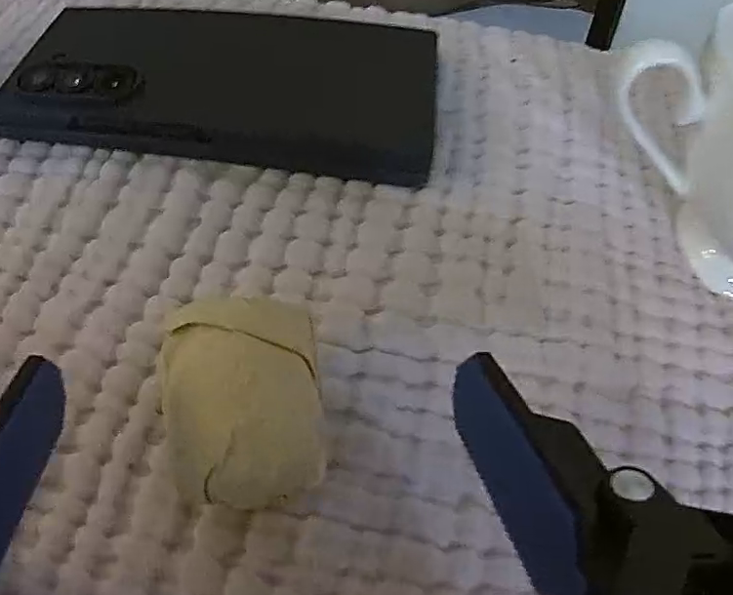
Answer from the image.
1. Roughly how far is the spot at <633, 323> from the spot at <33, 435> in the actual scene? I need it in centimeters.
16 centimeters
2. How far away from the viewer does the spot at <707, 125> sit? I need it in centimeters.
14 centimeters
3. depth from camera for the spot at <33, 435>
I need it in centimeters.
9 centimeters
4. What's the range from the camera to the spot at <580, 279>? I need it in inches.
7 inches
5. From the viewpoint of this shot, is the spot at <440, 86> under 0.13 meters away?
no
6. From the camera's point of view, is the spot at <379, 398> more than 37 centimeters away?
no
